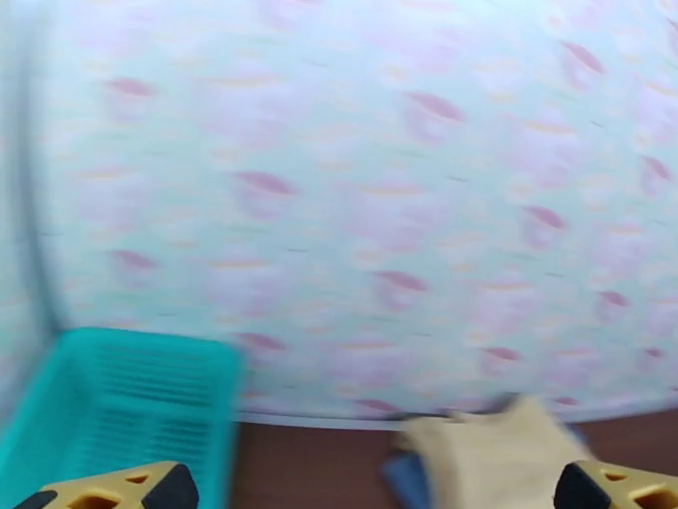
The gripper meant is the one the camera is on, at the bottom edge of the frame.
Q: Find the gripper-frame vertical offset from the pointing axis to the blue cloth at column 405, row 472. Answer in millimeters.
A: 331 millimeters down
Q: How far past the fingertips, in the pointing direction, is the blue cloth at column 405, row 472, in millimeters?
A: 248 millimeters
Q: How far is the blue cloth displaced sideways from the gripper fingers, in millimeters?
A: 23 millimeters to the right
